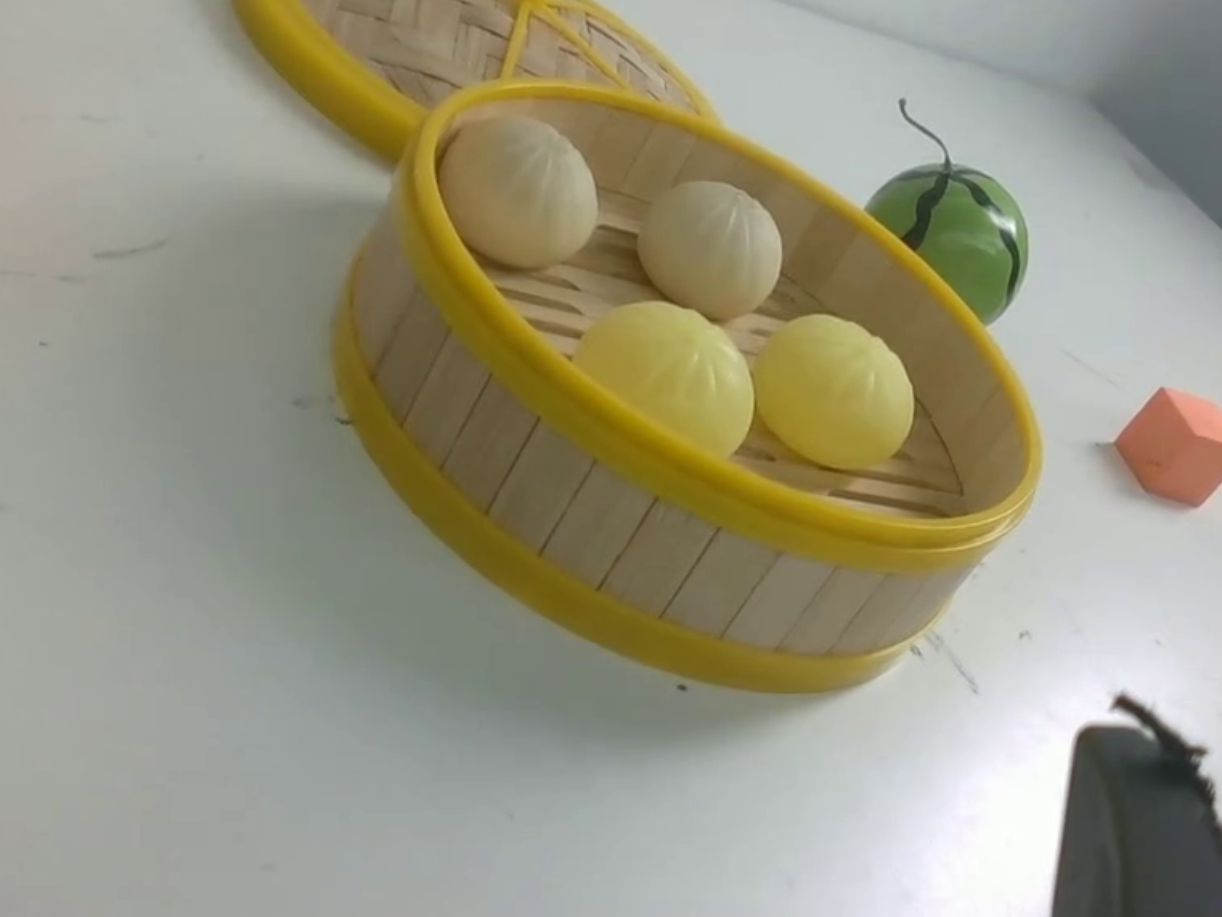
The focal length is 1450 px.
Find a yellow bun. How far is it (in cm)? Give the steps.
Position in the image: (663, 358)
Opposite edges: (600, 318), (752, 416)
Apparent size = sqrt((752 - 600)^2 + (416 - 318)^2) = 181 px
Real size ≈ 5.1 cm
Depth = focal length * real size / apparent size = 1450 * 5.1 / 181 = 40.9 cm
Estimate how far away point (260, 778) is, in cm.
30.8
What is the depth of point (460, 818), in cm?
32.5
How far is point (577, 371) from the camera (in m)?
0.36
